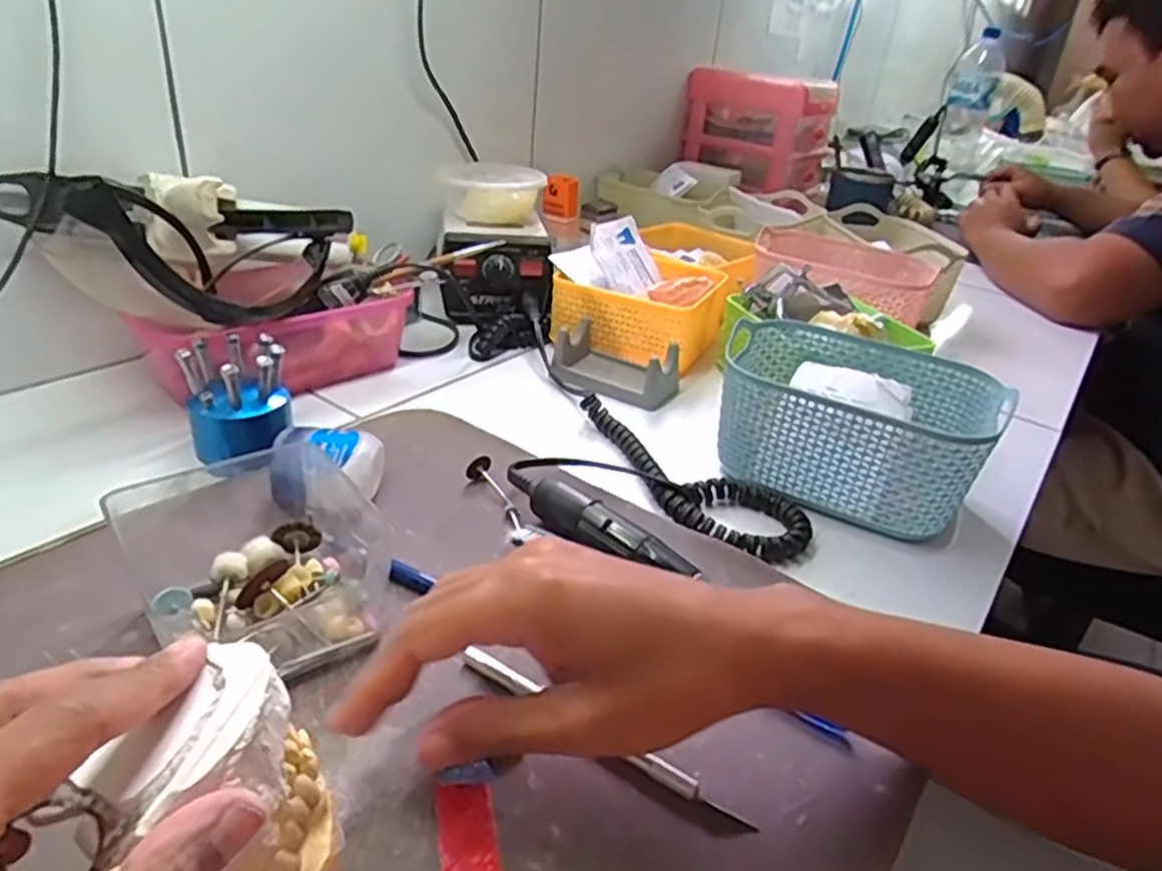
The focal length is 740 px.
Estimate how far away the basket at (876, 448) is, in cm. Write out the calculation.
Endpoints: (724, 359), (1005, 432)
True span ≈ 19.3 cm
Span in the image = √((1005 - 724)² + (432 - 359)²) = 290 px
Depth = focal length · true span / span in the image = 740 · 19.3 / 290 = 49.2 cm
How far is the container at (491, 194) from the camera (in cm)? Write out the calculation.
Endpoints: (436, 174), (546, 185)
True span ≈ 11.0 cm
Span in the image = √((546 - 436)² + (185 - 174)²) = 111 px
Depth = focal length · true span / span in the image = 740 · 11.0 / 111 = 73.3 cm
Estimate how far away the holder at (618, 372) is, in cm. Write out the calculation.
Endpoints: (553, 347), (679, 384)
True span ≈ 10.8 cm
Span in the image = √((679 - 553)² + (384 - 347)²) = 131 px
Depth = focal length · true span / span in the image = 740 · 10.8 / 131 = 61.0 cm
